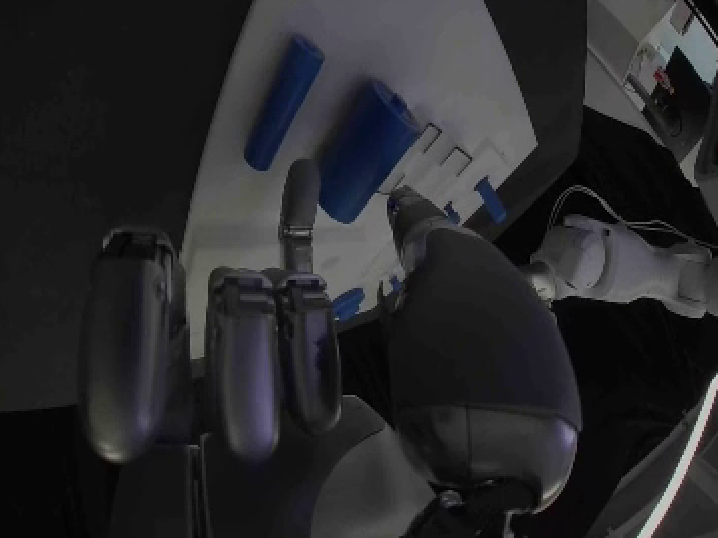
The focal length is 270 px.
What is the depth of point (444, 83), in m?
0.149
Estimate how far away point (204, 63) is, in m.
0.086
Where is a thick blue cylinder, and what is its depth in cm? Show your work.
Location: (303, 61)
Endpoints: (250, 163), (310, 44)
Size in pixels = sqrt((310 - 250)**2 + (163 - 44)**2) = 133 px
True size ~ 4.8 cm
Depth = focal length * true size / size in pixels = 270 * 4.8 / 133 = 9.7 cm
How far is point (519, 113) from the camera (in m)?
0.225
